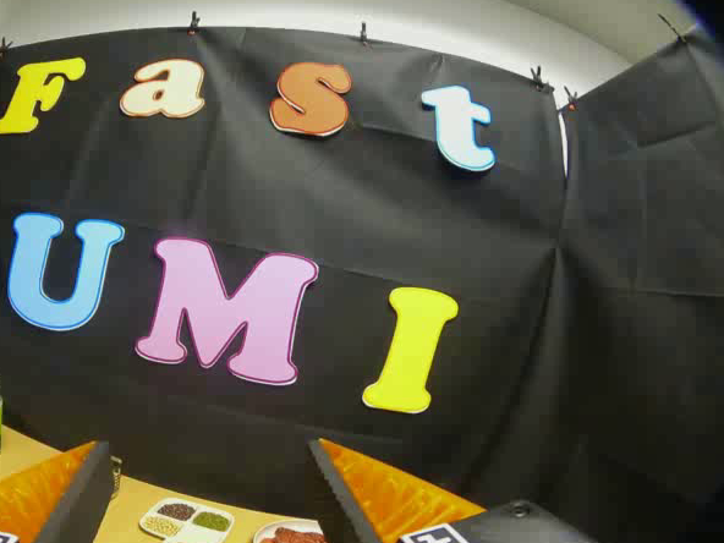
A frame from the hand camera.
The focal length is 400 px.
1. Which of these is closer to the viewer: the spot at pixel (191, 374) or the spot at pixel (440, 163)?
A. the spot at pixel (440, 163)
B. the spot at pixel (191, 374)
B. the spot at pixel (191, 374)
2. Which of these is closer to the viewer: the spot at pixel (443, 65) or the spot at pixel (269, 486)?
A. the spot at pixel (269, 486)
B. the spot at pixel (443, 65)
A. the spot at pixel (269, 486)
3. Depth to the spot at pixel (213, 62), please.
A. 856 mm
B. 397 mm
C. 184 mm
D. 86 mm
A. 856 mm
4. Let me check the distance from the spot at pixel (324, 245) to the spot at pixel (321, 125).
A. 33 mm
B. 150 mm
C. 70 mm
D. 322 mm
D. 322 mm
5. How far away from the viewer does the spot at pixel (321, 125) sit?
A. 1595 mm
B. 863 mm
B. 863 mm
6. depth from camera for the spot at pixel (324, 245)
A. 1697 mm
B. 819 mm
B. 819 mm
